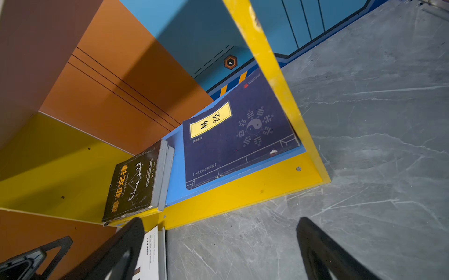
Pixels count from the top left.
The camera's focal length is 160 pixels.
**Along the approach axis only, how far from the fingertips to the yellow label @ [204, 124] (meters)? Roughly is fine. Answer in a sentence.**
Depth-wise, along the approach, the yellow label @ [204, 124] lies in front of the fingers by 0.21 m.

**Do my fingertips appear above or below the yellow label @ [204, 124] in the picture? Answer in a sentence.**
The fingertips appear below the yellow label @ [204, 124] in the picture.

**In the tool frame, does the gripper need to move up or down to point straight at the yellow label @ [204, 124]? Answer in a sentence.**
To aim directly at the yellow label @ [204, 124], the end effector must shift, in its own frame, down.

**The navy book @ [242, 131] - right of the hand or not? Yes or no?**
Yes

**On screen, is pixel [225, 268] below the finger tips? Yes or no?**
Yes.

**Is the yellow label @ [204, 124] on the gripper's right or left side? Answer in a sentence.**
The side of the gripper that the yellow label @ [204, 124] is on is the left.

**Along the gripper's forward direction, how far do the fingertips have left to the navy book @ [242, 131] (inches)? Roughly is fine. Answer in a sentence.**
Moving straight along its axis, the tool tip reaches the level of the navy book @ [242, 131] after 6 in.

